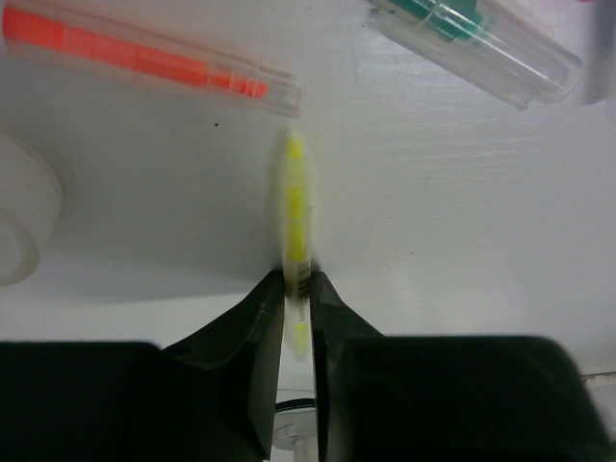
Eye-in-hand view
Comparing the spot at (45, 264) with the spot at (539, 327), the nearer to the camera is the spot at (45, 264).
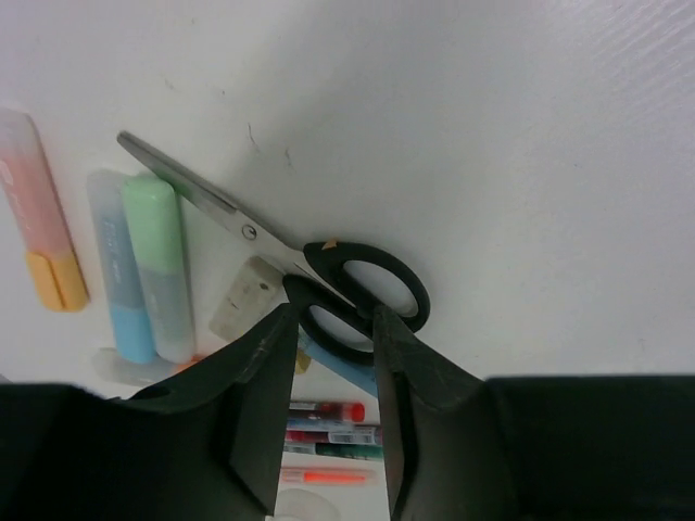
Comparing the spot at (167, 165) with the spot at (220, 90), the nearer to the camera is the spot at (220, 90).
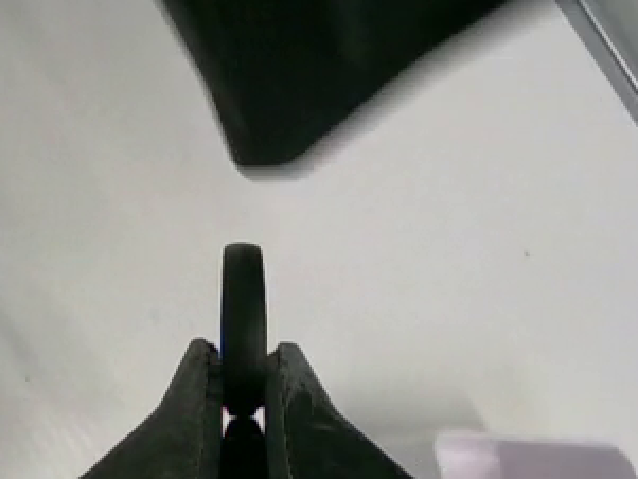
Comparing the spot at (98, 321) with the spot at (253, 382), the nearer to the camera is the spot at (253, 382).
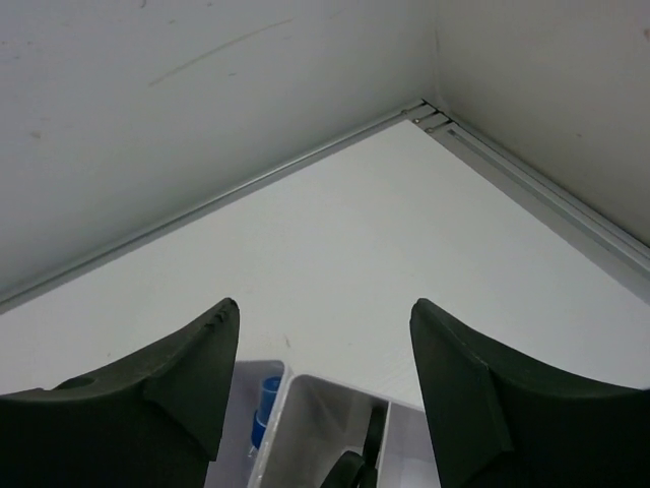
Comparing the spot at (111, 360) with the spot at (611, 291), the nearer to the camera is the spot at (611, 291).
